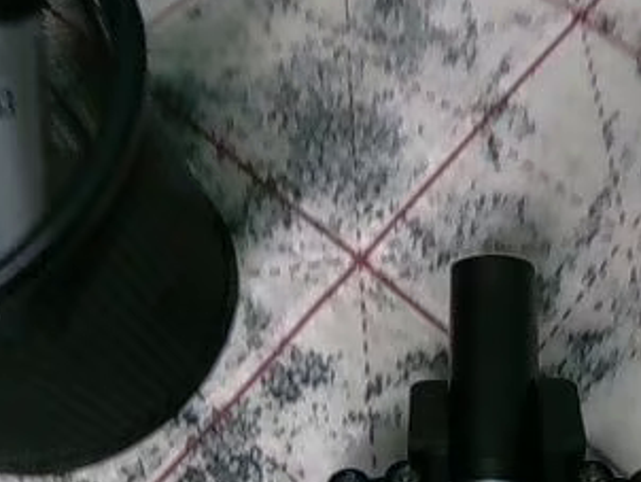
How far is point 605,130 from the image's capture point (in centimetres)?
22.3

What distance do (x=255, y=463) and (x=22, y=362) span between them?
0.233 feet

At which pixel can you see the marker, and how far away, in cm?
(493, 323), 16.4 cm

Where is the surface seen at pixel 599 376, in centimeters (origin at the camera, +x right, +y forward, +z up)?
(6.7, 19.9, -3.3)

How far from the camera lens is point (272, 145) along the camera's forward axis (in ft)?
0.77

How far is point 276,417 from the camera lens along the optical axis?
0.21 metres

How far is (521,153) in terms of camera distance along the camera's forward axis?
0.733 ft

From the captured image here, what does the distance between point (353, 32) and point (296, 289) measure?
80mm

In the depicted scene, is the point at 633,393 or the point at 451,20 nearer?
the point at 633,393

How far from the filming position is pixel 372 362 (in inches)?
8.18

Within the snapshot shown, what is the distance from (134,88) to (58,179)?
47mm

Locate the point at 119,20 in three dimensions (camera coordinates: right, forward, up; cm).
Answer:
(-3.1, 13.5, 3.5)

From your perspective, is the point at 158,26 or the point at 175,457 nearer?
the point at 175,457

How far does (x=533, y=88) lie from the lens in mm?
230

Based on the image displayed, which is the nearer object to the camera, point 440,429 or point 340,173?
point 440,429

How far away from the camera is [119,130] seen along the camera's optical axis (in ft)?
0.42

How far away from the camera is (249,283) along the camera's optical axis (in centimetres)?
21.9

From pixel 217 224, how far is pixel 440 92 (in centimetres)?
7.2
